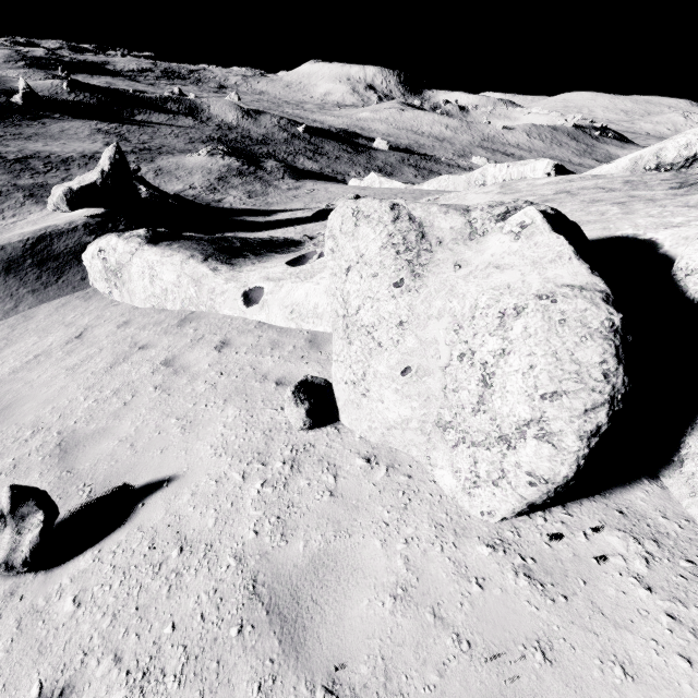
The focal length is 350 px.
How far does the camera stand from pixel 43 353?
8.66 m

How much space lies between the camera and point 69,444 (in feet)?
16.8

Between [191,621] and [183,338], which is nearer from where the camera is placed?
[191,621]

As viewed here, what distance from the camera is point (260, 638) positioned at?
242 centimetres

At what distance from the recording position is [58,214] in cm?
2061

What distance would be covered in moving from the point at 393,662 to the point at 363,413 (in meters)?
2.05

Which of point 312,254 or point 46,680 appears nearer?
point 46,680

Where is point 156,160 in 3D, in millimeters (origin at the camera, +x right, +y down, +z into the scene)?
(-26096, -25504, 47312)

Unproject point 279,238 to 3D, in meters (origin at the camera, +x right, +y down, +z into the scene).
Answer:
(-3.04, -4.86, 15.34)

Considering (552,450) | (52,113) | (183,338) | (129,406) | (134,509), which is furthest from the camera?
(52,113)

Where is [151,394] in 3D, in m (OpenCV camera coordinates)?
(-3.37, 0.77, 5.94)

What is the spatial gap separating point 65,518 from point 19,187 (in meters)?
31.5

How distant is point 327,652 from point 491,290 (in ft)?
9.13

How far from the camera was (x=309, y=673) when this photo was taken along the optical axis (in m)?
2.19

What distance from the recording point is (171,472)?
162 inches

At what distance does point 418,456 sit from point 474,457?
2.43ft

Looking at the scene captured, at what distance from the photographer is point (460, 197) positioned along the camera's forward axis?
929 centimetres

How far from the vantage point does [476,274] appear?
9.58 ft

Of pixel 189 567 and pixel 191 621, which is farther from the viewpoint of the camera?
pixel 189 567

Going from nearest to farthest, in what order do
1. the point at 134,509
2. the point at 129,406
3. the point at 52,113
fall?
the point at 134,509, the point at 129,406, the point at 52,113

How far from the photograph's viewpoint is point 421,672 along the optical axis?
2.08 meters

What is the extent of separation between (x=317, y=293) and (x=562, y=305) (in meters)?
5.16

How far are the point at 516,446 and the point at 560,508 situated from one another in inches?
30.6
